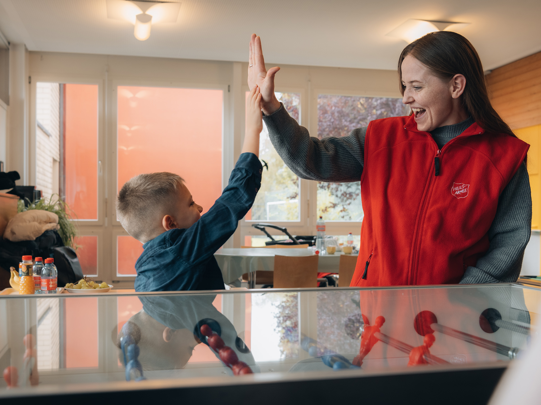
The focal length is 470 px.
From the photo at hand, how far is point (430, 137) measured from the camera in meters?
1.21

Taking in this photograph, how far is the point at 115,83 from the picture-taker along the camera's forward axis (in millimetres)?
6030

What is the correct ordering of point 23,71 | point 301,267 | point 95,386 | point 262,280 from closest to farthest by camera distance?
point 95,386
point 301,267
point 262,280
point 23,71

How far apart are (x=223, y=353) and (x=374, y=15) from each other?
4.75 metres

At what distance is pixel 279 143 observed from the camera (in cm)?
121

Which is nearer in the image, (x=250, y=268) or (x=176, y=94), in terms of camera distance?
(x=250, y=268)

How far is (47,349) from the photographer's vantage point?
1.85 feet

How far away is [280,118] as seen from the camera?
1204 millimetres

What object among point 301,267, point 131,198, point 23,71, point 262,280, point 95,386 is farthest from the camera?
point 23,71

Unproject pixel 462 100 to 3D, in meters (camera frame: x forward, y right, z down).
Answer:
(1.24, 0.51, -0.27)

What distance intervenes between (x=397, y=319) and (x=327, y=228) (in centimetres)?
586

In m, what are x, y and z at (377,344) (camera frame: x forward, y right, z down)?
(0.59, 0.14, 0.18)

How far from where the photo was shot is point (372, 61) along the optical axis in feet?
20.1

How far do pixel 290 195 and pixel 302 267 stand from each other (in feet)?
9.89

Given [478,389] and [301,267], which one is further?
[301,267]

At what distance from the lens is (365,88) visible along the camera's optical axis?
659cm

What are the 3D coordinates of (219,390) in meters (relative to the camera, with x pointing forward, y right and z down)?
(0.38, -0.04, 0.15)

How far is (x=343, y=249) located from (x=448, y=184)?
3030mm

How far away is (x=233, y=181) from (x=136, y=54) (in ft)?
17.2

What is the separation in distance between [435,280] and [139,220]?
841mm

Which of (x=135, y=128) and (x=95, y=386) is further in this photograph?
(x=135, y=128)

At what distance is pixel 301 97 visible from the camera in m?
6.43

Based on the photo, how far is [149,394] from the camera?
366 millimetres
